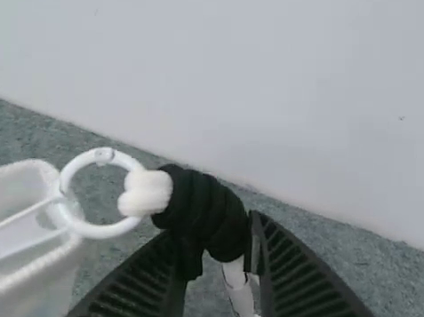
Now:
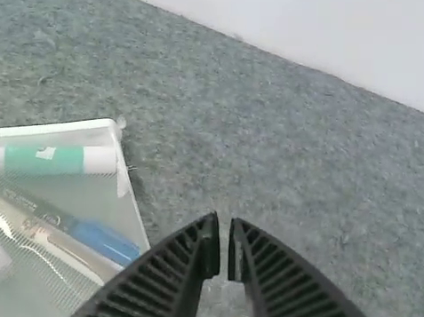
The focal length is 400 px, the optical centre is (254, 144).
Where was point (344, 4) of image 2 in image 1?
[358, 150]
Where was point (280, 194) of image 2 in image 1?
out of view
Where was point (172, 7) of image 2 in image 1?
[158, 152]
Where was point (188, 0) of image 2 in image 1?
[176, 145]
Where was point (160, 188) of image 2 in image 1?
out of view
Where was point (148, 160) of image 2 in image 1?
out of view
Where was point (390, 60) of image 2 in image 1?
[419, 205]
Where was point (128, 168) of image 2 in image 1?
out of view
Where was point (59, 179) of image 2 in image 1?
out of view
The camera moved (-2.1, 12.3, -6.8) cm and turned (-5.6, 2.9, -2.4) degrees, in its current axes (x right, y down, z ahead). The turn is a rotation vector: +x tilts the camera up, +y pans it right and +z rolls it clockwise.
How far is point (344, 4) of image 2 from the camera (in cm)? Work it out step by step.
Same point in image 1: (358, 150)
Lens distortion: small
With the camera's turn undone = (358, 150) rotated by (5.6, -2.9, 2.4) degrees = (337, 115)
Disparity in y = 115 - 4 = 111 px
Pixels from centre = 115 - 144 = -29 px
Depth = (focal length × move down - pixels from centre × move ahead) / disparity = (400 × 12.3 - (-29) × (-6.8)) / 111 = (4920 - 197.2) / 111 = 4722.8 / 111 = 42.5 cm
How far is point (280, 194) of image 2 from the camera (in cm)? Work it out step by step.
Same point in image 1: out of view, so can't triangulate
Depth by eye ≈ 33.8 cm
